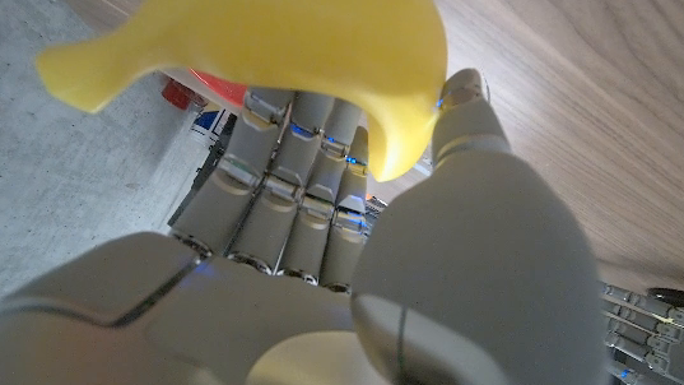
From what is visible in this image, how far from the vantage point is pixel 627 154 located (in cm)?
24.1

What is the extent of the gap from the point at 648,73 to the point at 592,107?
0.04m

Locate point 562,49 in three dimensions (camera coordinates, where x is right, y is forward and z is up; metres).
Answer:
(0.148, 0.193, 0.088)

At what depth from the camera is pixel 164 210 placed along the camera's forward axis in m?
1.46

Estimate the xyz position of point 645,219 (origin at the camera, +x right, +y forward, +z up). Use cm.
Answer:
(33.1, 30.2, -2.8)

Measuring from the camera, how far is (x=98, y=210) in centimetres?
90.4

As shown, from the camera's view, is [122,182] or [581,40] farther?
[122,182]

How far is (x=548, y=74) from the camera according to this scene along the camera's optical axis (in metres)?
0.21

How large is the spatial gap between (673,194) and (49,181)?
107.1cm

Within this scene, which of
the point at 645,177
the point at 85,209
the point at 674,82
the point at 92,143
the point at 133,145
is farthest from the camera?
the point at 133,145

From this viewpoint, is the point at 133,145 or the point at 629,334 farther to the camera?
the point at 133,145

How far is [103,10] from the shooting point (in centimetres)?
48.2

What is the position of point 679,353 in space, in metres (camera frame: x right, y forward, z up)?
(0.424, 0.337, -0.188)

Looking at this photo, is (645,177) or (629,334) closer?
(645,177)

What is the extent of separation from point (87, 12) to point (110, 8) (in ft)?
0.34

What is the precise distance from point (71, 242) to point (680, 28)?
1.23 meters

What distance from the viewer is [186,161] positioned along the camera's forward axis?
1429mm

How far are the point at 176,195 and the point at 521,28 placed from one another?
1.65m

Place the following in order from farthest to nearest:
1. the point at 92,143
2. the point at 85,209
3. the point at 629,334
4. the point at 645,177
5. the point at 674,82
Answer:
1. the point at 85,209
2. the point at 92,143
3. the point at 629,334
4. the point at 645,177
5. the point at 674,82

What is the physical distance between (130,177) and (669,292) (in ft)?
4.51

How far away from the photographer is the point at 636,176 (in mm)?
257

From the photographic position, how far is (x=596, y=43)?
0.18 m

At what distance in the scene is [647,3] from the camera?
154 millimetres
